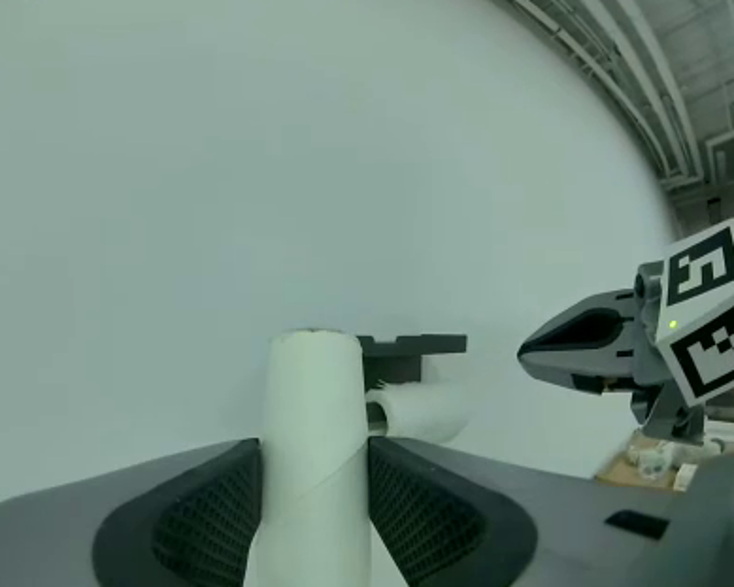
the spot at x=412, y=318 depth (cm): 42.8
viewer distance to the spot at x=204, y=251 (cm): 29.9
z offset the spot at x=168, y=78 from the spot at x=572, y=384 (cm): 9.9
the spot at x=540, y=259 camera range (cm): 63.5
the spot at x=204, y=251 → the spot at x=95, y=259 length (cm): 13.3
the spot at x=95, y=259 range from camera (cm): 23.5
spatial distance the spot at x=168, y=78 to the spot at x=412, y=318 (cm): 51.2
